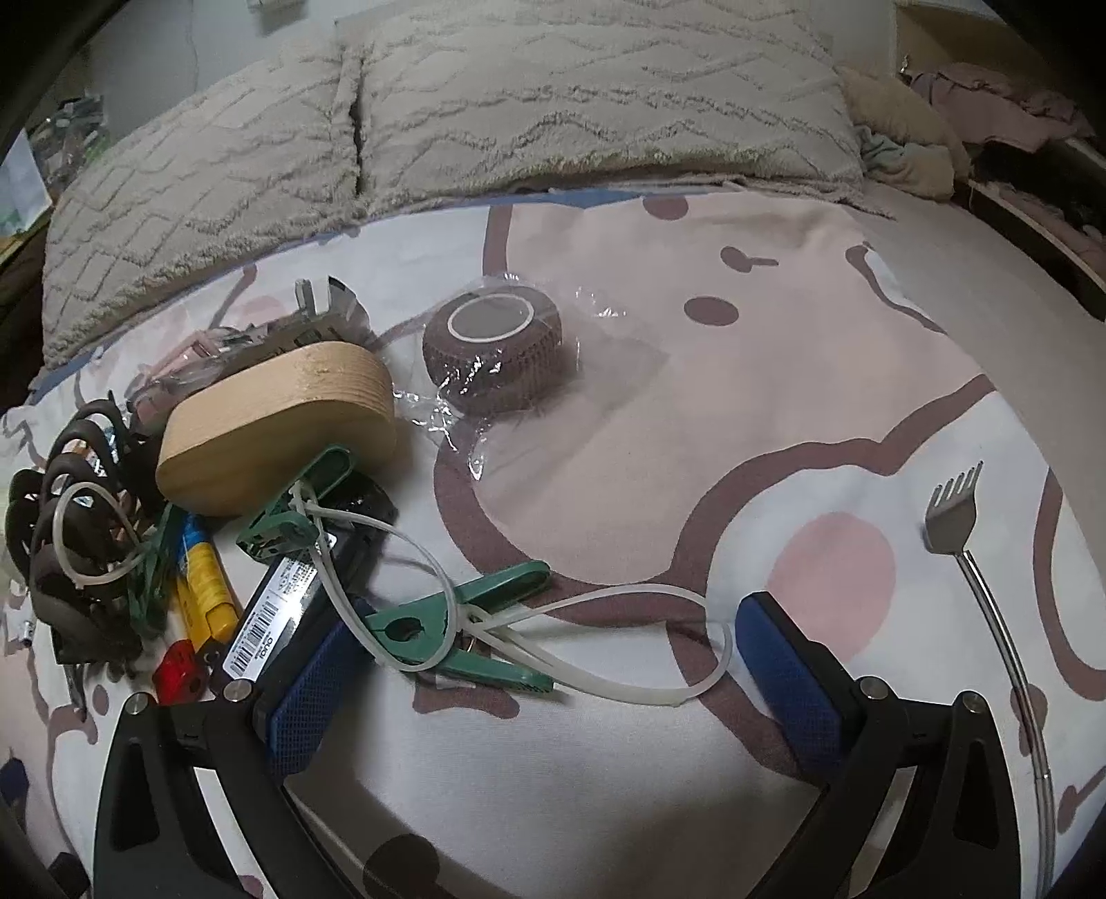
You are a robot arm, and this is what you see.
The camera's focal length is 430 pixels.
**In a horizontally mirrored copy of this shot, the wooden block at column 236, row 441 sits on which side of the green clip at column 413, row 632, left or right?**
Right

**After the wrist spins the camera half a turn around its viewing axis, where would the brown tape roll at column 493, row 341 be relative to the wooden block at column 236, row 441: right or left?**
Left

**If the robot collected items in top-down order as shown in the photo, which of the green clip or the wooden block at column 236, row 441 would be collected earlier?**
The wooden block

